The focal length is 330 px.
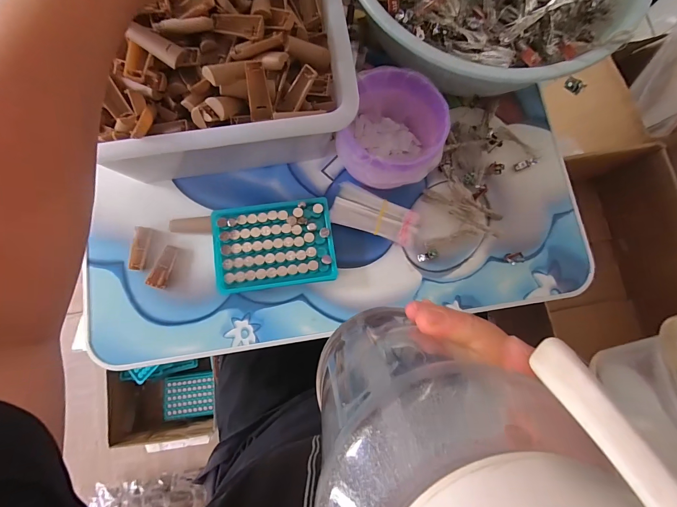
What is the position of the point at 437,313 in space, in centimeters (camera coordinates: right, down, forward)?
(4.5, 2.7, 14.9)

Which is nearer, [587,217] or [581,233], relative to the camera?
[581,233]

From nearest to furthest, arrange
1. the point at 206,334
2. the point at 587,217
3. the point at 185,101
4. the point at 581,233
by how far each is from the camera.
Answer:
the point at 185,101
the point at 206,334
the point at 581,233
the point at 587,217

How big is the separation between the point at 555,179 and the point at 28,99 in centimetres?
50.2

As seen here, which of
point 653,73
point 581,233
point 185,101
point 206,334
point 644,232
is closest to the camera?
point 185,101

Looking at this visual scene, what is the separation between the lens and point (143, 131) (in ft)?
0.933

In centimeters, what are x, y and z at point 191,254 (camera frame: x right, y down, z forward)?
(-16.8, 0.2, 37.6)

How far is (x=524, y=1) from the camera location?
1.035 feet

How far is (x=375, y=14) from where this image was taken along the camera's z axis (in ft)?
1.077

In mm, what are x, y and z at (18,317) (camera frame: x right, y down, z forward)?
(-170, 34, 176)

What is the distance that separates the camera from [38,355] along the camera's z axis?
18.7cm

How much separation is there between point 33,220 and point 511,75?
1.360 ft

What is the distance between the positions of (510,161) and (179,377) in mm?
811

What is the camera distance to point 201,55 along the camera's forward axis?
307 millimetres

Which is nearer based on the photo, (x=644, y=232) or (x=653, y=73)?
(x=644, y=232)

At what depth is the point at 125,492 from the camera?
2.531 feet

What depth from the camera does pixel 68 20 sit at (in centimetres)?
18.9

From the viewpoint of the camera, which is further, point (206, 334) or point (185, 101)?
point (206, 334)

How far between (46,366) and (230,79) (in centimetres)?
25.2

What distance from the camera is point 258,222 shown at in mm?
372

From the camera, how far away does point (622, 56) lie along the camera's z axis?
909mm

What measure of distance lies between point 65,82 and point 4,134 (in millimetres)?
47

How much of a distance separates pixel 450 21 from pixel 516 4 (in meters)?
0.072
